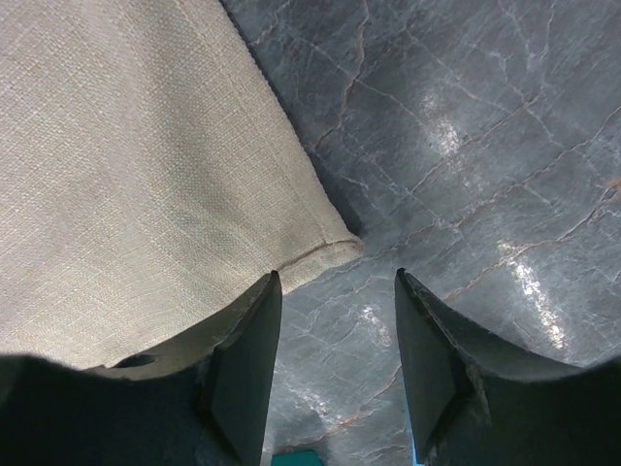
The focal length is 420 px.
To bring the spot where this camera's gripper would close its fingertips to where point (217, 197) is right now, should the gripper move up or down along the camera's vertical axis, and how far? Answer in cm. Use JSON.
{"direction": "up", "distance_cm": 2.9}

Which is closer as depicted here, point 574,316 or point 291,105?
point 291,105

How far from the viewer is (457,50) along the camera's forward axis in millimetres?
115

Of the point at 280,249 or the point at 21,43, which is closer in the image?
the point at 21,43

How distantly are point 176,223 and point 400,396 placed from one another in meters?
0.13

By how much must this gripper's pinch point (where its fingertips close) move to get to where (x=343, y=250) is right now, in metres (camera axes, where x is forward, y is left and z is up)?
(0.004, -0.003, 0.011)

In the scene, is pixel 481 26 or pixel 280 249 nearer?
pixel 481 26

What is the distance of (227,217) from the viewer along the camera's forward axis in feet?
0.49

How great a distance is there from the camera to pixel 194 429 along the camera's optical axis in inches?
2.50

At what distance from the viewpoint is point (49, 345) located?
0.19 meters

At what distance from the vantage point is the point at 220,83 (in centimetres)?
12.4

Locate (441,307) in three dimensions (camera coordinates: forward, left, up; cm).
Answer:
(10.8, -3.5, -2.0)

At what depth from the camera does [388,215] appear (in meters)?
0.15

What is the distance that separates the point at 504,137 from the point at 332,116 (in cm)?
5.5

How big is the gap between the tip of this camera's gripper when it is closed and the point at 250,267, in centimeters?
3.5

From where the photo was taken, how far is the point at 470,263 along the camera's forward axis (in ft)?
0.51

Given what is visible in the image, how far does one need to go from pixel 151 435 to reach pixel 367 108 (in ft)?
0.33

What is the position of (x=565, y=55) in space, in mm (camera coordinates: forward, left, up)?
(114, -73, 51)

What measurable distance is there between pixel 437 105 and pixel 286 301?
0.09 metres

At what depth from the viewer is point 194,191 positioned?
0.14 metres

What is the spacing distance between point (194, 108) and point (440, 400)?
0.10 metres

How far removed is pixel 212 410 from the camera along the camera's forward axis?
0.07 m

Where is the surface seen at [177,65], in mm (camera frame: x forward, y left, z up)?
(122, 38, 48)

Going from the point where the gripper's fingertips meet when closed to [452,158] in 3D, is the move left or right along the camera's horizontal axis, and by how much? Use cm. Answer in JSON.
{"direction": "right", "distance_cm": 3.6}

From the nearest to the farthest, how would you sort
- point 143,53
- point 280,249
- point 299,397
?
point 143,53, point 280,249, point 299,397

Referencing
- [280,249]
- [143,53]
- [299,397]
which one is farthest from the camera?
[299,397]

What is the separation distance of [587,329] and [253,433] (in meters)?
0.15
